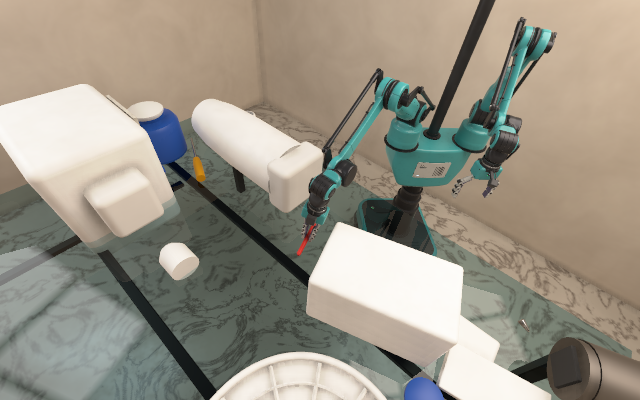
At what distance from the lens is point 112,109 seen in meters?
1.185

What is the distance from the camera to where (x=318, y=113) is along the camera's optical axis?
2994 mm

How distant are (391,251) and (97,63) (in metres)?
2.461

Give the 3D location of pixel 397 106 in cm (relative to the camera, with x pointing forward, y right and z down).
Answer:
(97.5, 26.3, -31.7)

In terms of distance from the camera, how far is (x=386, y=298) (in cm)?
82.8

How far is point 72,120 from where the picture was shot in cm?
111.3

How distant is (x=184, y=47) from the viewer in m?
2.482

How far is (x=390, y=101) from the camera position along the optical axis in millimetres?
961

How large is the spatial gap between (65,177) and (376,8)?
2104mm

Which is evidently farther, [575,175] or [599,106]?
[575,175]

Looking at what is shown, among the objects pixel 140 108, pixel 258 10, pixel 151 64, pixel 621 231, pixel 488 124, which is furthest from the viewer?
pixel 258 10

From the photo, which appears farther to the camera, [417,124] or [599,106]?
[599,106]

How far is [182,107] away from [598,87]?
10.052 feet

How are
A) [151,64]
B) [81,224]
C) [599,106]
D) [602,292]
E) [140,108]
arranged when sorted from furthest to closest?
[151,64]
[602,292]
[599,106]
[140,108]
[81,224]

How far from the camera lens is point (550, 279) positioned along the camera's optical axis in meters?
2.074

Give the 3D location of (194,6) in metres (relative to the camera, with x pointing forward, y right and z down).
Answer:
(2.374, -1.037, -1.599)

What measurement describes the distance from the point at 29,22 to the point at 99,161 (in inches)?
59.08

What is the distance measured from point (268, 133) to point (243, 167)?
0.197 meters

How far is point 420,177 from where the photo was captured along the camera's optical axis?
1.517 meters

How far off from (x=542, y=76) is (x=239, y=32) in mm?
2534

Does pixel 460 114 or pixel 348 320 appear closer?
pixel 348 320

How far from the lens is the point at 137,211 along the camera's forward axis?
1.126 m

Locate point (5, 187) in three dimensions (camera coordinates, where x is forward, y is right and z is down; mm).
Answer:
(2051, -2246, -89)
